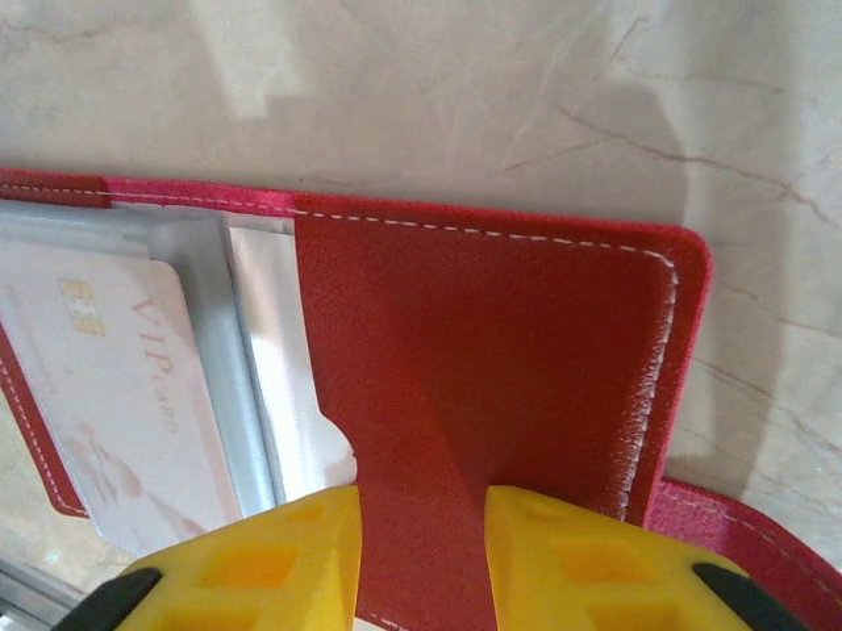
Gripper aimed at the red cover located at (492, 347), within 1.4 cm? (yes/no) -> no
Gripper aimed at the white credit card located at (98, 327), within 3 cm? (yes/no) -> no
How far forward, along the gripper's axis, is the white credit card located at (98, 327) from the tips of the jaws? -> 0.019 m
